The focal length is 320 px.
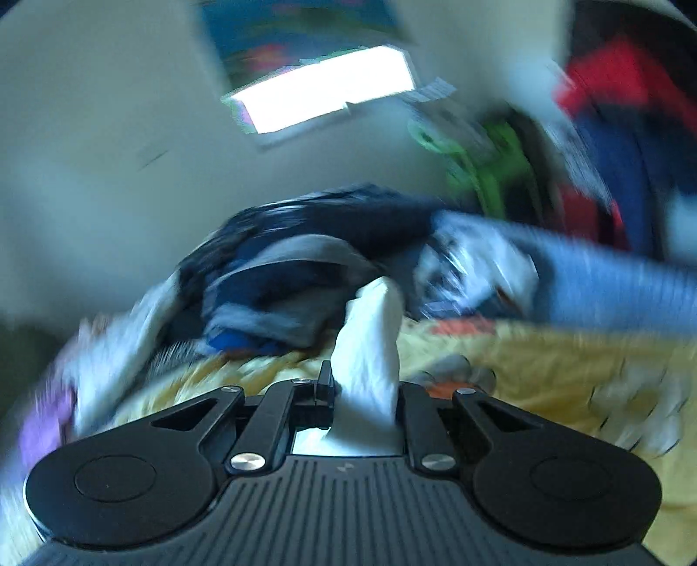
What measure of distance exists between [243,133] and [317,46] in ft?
2.29

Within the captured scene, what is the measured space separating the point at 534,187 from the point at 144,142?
2205mm

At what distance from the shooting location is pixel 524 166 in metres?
1.50

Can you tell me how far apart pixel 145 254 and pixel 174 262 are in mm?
188

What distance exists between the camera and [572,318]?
293mm

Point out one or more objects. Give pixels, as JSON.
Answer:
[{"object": "white jacket", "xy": [371, 348]}]

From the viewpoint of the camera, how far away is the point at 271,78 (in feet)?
5.01

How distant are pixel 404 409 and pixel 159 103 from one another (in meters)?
2.01

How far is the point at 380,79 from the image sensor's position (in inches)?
67.33

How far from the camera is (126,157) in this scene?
1420mm

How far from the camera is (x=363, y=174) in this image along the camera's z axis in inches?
73.42

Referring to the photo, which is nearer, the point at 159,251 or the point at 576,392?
the point at 576,392

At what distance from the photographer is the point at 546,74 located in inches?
53.35

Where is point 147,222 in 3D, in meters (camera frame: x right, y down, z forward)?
(-1.148, -0.396, 1.576)

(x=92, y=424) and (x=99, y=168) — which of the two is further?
(x=99, y=168)

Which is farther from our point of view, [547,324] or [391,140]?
[391,140]

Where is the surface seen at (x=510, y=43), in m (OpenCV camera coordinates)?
(1.048, -1.596, 1.427)

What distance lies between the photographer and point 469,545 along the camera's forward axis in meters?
0.04
